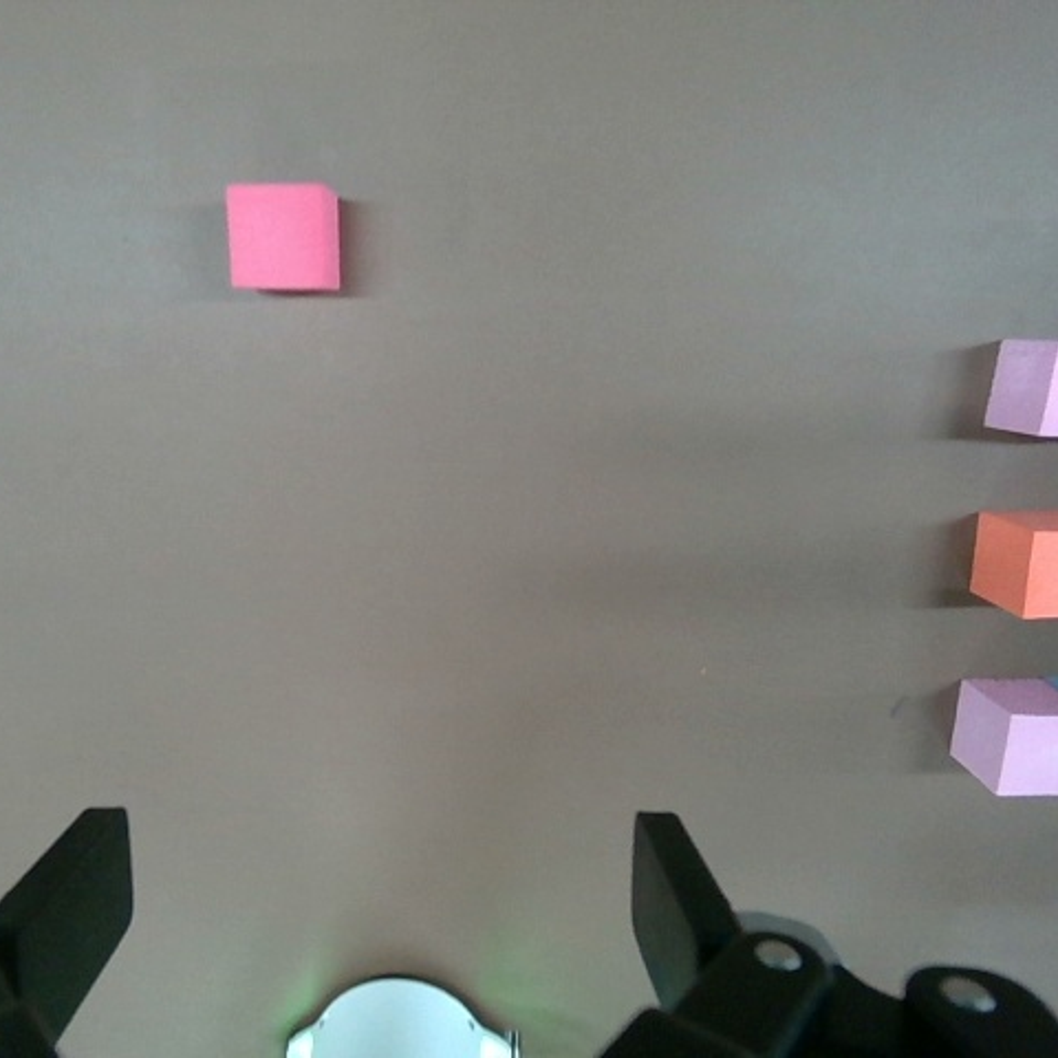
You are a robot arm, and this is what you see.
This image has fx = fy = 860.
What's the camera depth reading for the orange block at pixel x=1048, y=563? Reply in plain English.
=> The picture puts the orange block at pixel x=1048, y=563 at a depth of 553 millimeters.
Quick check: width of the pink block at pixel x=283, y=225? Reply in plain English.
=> A gripper closing on the pink block at pixel x=283, y=225 needs an opening of about 66 millimeters.
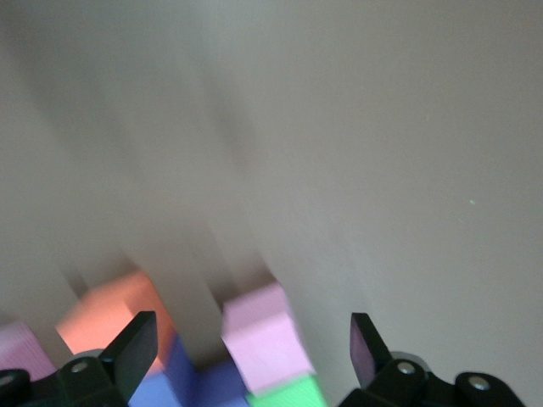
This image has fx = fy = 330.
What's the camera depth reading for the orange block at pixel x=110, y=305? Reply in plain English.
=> The picture puts the orange block at pixel x=110, y=305 at a depth of 283 millimeters.
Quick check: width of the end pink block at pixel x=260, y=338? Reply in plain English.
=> A gripper closing on the end pink block at pixel x=260, y=338 needs an opening of about 58 millimeters.
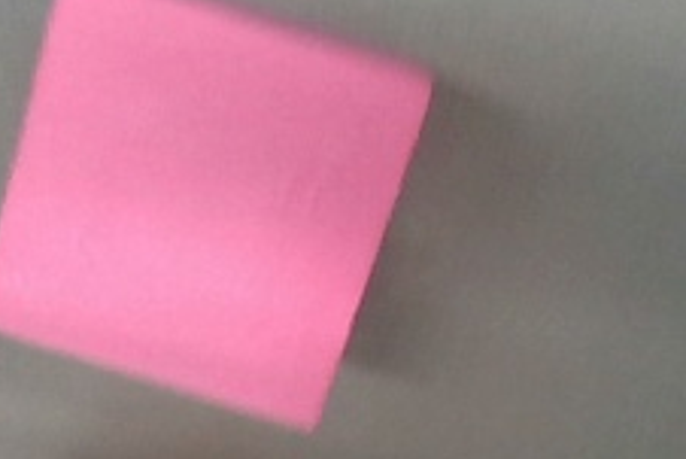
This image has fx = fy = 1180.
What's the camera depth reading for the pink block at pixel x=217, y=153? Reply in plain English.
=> The picture puts the pink block at pixel x=217, y=153 at a depth of 184 millimeters.
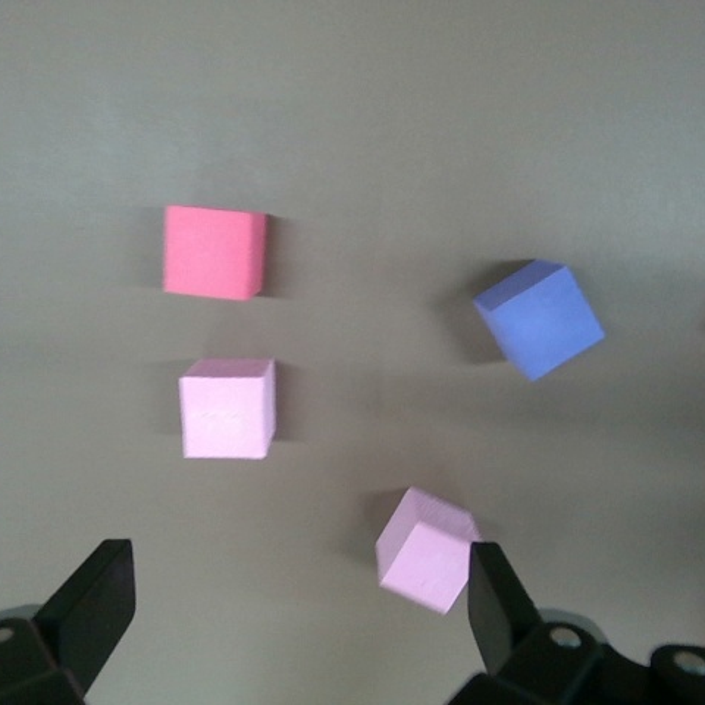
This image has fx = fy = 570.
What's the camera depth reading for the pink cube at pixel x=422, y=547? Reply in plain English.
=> The picture puts the pink cube at pixel x=422, y=547 at a depth of 441 millimeters.
